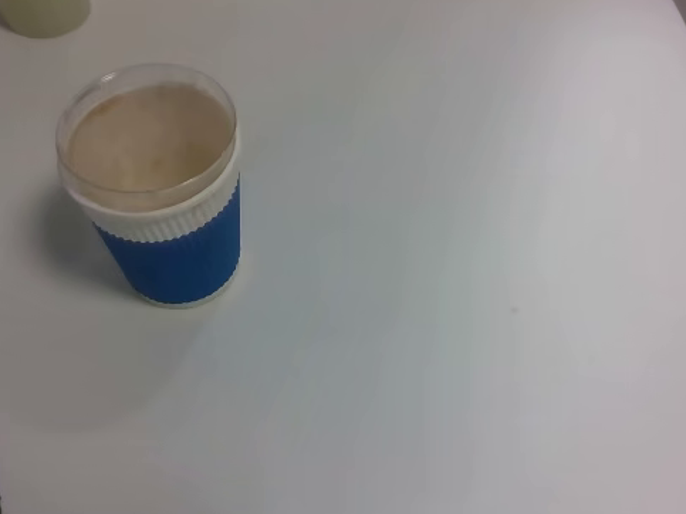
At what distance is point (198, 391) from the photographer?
37.2cm

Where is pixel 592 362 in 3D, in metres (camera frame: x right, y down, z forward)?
(0.110, 0.047, 0.381)

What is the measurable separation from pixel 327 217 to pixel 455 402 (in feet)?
0.39

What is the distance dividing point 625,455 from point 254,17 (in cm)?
33.6

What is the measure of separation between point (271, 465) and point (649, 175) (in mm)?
247

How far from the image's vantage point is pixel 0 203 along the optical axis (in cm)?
43.8

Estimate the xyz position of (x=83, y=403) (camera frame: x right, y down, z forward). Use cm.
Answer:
(-11.2, 6.3, 36.8)

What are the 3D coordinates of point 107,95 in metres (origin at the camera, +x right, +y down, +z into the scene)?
(-0.099, -0.068, 0.359)

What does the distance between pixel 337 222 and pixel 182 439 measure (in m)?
0.14

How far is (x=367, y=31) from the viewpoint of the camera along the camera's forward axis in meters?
0.52

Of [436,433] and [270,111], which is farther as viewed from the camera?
[270,111]

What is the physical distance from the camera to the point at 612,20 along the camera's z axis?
526 mm

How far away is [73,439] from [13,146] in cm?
18.4

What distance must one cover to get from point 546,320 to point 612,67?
18.6cm

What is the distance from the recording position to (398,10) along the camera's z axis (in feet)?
1.75

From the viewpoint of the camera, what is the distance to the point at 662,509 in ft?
1.12

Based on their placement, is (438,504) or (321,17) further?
(321,17)

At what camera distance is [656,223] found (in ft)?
1.41

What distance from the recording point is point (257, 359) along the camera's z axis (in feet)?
1.25

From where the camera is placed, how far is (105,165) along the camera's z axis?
351 mm

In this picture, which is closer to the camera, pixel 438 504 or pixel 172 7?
pixel 438 504
